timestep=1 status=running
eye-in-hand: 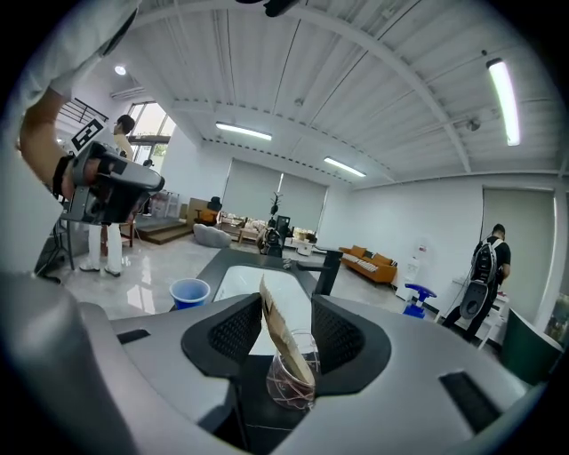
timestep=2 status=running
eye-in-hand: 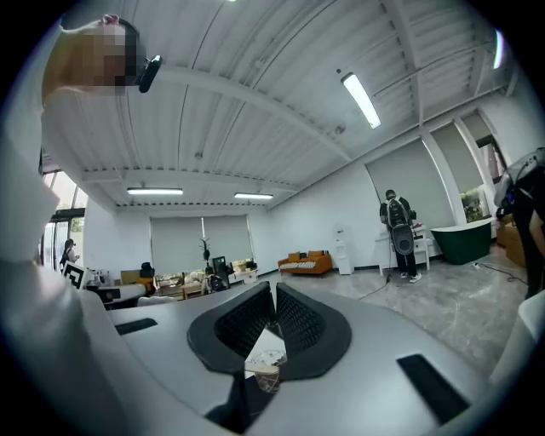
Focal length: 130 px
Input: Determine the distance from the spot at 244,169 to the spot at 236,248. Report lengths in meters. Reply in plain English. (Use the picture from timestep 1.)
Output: 2.57 meters or so.
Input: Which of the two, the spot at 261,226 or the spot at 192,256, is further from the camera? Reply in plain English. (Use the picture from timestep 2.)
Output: The spot at 261,226.
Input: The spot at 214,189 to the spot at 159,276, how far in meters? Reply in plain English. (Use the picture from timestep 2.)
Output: Just about 3.11 meters.
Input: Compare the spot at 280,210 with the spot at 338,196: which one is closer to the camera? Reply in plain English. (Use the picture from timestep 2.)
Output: Looks like the spot at 338,196.
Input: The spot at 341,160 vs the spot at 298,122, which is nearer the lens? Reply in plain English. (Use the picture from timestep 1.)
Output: The spot at 298,122 is closer to the camera.
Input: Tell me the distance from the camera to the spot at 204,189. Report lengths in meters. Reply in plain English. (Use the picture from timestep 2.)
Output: Close to 3.20 meters.
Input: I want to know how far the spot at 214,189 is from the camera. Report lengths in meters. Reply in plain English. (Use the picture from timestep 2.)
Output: About 3.33 meters.
